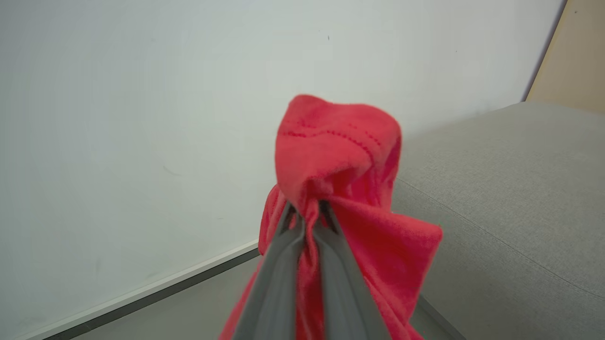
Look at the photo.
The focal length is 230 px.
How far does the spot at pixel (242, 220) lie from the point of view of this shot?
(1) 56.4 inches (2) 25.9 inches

(2) 25.9 inches

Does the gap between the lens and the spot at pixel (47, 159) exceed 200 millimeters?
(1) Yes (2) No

(1) Yes

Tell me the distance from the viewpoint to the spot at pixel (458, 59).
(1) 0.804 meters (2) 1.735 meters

(1) 0.804 meters

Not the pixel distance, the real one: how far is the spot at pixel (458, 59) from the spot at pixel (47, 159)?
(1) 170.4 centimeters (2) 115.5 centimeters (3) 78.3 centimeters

(2) 115.5 centimeters

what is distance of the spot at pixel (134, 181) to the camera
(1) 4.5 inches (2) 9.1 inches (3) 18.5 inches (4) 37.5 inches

(3) 18.5 inches

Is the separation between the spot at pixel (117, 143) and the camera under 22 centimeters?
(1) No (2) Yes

(1) No

